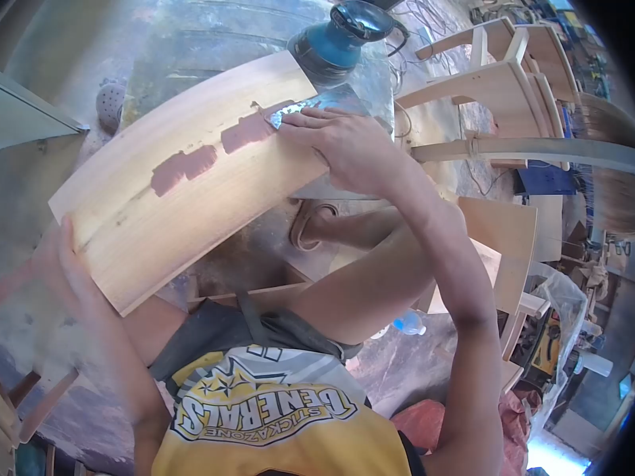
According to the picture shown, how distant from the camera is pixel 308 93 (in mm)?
309

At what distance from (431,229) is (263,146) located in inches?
8.72

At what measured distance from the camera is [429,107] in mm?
942

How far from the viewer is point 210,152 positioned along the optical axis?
0.868 ft

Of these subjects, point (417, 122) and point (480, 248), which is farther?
point (417, 122)

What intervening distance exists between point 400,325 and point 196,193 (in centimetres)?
75.6

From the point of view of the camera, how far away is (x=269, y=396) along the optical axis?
0.836ft

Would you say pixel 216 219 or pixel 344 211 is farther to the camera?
pixel 344 211

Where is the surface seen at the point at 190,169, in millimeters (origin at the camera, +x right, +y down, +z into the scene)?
(-149, -85, 256)

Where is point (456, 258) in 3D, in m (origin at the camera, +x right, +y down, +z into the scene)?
(0.155, 0.020, 0.240)

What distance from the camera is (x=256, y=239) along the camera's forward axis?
27.28 inches

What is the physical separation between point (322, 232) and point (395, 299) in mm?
310

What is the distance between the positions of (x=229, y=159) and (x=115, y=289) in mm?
223

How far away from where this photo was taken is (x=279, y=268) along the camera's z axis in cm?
72.0

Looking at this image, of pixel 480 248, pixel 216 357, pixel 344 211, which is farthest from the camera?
pixel 344 211

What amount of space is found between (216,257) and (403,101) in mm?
822

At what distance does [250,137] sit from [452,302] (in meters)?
0.33

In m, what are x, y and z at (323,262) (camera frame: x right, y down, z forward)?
(0.018, 0.079, 0.800)

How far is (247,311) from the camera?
455 mm

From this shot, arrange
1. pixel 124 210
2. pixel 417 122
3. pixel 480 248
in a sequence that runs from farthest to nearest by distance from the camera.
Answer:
pixel 417 122 > pixel 480 248 > pixel 124 210

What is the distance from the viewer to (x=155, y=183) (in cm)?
23.8

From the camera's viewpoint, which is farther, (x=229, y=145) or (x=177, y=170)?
(x=229, y=145)

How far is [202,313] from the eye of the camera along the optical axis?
0.41 meters
